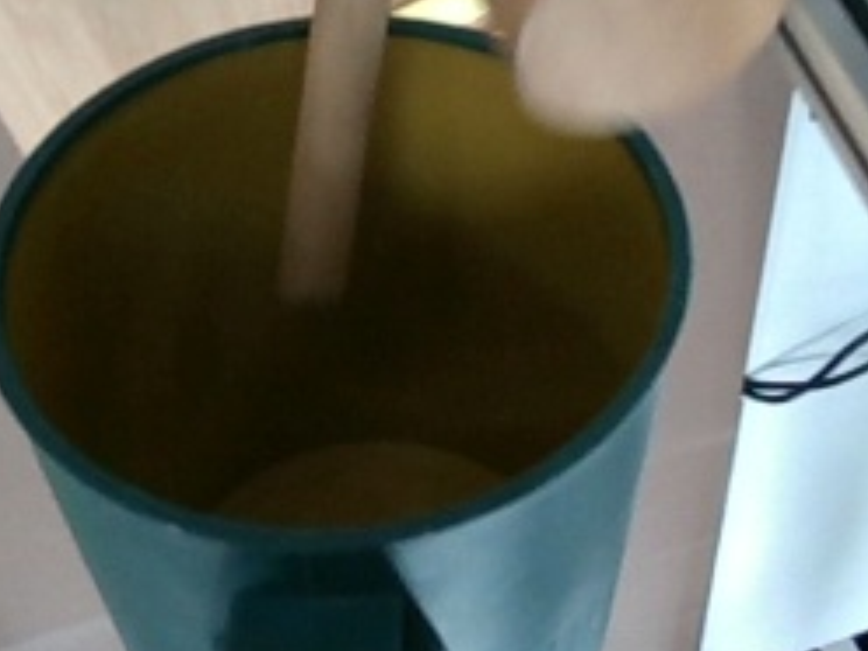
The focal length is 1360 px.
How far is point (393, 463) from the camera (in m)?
0.222
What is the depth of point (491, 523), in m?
0.140
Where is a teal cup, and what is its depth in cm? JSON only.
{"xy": [358, 495], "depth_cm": 21.8}
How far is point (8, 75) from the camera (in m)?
0.465
